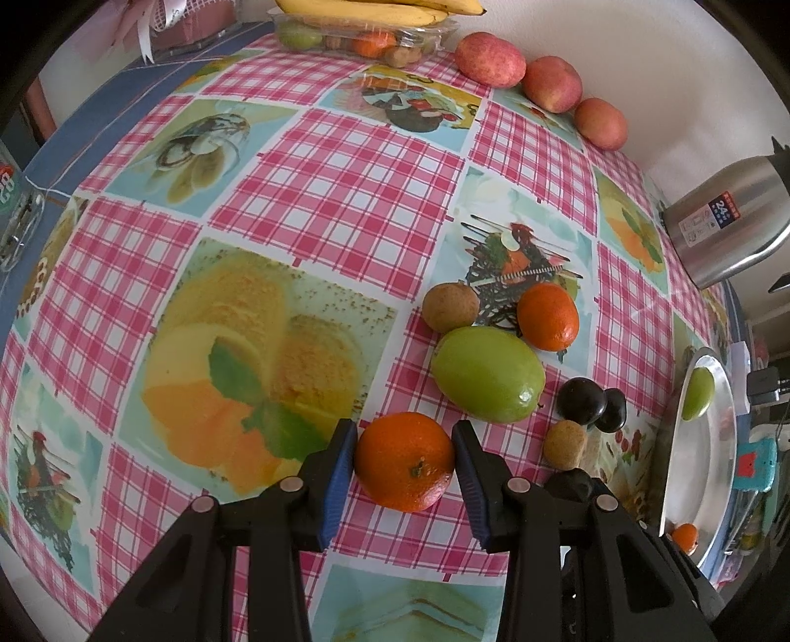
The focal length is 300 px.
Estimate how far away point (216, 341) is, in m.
0.12
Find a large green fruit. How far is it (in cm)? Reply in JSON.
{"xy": [484, 369], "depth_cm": 11.3}
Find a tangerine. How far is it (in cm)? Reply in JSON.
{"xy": [404, 458], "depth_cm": 10.0}
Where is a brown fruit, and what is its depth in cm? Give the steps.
Location: (451, 306)
Edges: (421, 315), (478, 297)
Span in the image = √((478 − 421)² + (315 − 297)²) = 60 px
Real span ≈ 2.7 cm
Depth = focal length × real span ÷ span in the image = 300 × 2.7 ÷ 60 = 13.5 cm
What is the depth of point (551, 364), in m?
0.16
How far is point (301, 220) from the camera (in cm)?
14.5
